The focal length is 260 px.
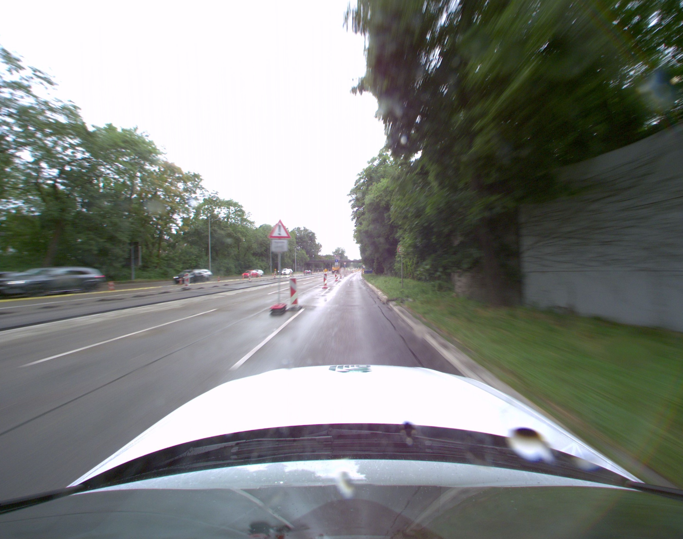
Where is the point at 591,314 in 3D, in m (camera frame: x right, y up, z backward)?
(6.69, -1.25, -6.97)

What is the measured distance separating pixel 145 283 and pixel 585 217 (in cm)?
3582

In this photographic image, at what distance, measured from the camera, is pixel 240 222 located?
52.7m

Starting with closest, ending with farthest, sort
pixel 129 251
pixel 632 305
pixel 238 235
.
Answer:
pixel 632 305 → pixel 129 251 → pixel 238 235

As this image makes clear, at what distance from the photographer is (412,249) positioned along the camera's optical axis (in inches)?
328

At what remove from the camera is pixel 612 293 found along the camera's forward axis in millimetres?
6584

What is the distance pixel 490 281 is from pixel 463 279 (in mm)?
2590

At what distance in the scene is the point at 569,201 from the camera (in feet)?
23.9

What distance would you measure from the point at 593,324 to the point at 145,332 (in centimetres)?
1041

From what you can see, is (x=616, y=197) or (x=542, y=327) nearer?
(x=542, y=327)

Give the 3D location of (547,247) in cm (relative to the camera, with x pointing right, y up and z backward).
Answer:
(606, 61, -770)

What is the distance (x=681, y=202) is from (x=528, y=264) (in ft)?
10.5

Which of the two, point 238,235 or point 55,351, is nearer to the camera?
point 55,351

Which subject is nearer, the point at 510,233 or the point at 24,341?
the point at 24,341

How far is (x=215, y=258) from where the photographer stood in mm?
46223

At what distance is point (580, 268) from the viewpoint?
7154 mm

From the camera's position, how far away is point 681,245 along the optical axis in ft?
17.2

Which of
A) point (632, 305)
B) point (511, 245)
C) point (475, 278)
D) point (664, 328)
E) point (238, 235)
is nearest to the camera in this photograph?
point (664, 328)

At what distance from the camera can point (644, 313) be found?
5978 mm

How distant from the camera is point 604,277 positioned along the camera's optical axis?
673 centimetres

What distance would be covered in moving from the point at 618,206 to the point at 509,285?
3.19 m

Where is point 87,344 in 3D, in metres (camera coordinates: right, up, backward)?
(-5.35, -1.57, -5.28)

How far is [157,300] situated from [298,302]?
7.92m
